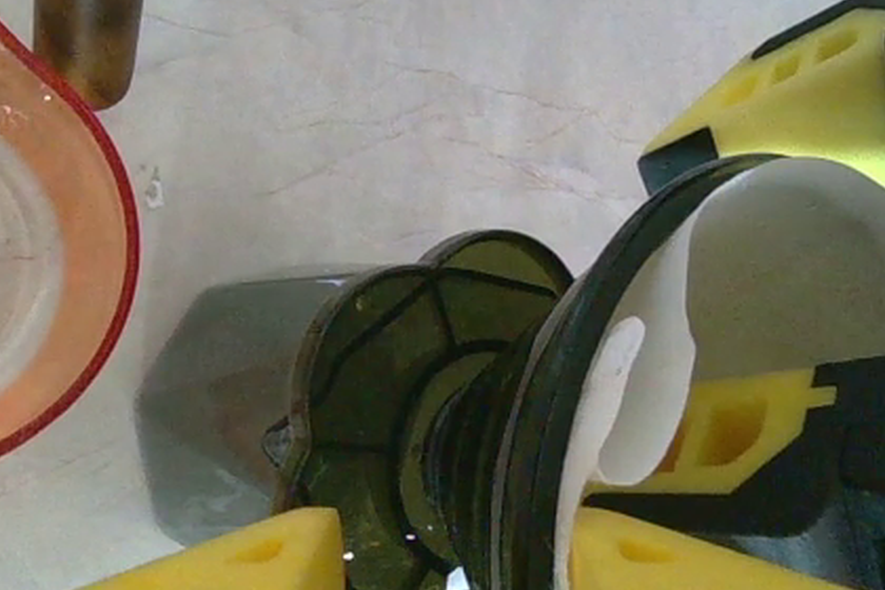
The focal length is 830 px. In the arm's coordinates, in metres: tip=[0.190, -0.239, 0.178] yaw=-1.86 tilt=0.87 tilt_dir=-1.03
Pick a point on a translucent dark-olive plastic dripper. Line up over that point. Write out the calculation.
Translucent dark-olive plastic dripper: at (414, 439)
Going straight down, the gripper lands at: (449, 552)
Gap right in the picture ≈ 0.039 m (measured in the arm's xy plane; from this camera angle, the point appears left of the landing spot)
Gap up in the picture ≈ 0.005 m
Picture right, in the arm's axes = (cos(yaw), sin(yaw)) = (cos(-1.86), sin(-1.86)) = (-0.285, -0.958)
Picture up, in the arm's axes = (-sin(yaw), cos(yaw)) = (0.958, -0.285)
Move = gap right × picture right + gap up × picture up = 0.039 × (-0.285, -0.958) + 0.005 × (0.958, -0.285) = (-0.006, -0.039) m
Goal = tip + move = (0.190, -0.239) + (-0.006, -0.039) = (0.184, -0.278) m
Length of the move = √((-0.006)² + (-0.039)²) = 0.039 m
Lined up before moving (within 0.02 m)? 0.039 ≥ 0.02, so no
